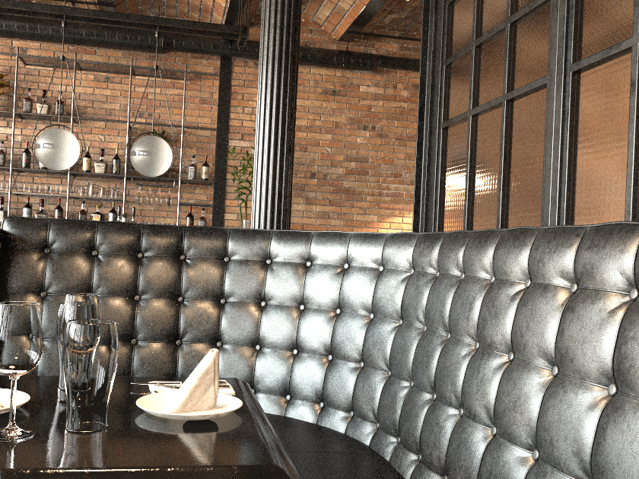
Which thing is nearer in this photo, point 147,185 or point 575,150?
point 575,150

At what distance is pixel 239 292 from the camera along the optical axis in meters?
2.73

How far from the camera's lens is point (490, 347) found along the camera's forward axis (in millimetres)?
1635

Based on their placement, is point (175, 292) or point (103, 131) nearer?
point (175, 292)

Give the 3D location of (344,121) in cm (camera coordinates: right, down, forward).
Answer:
(28, -132, 753)

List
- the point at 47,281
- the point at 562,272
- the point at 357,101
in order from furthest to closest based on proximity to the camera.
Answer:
the point at 357,101
the point at 47,281
the point at 562,272

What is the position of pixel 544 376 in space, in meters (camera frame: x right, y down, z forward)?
(0.46, 0.28, 1.40)

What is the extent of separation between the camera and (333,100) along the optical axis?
7.49 metres

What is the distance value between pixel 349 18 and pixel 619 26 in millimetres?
5161

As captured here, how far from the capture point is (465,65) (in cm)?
309

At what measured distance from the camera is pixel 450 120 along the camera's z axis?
3.17 metres

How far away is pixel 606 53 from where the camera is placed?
2046mm

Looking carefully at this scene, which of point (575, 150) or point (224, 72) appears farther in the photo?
point (224, 72)

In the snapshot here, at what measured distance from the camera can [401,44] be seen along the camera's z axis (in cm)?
768

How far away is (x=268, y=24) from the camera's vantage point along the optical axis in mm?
3319

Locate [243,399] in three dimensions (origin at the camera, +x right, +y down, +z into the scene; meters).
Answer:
(-0.19, 0.39, 1.63)

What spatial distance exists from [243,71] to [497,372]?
6.22m

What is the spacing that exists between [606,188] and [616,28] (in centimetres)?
48

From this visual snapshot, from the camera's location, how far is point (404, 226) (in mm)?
7669

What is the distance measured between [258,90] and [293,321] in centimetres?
131

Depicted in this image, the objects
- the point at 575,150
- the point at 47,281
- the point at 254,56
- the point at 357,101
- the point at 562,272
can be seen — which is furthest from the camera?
the point at 357,101

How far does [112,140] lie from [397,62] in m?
3.24

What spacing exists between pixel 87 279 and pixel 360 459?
1.32 metres
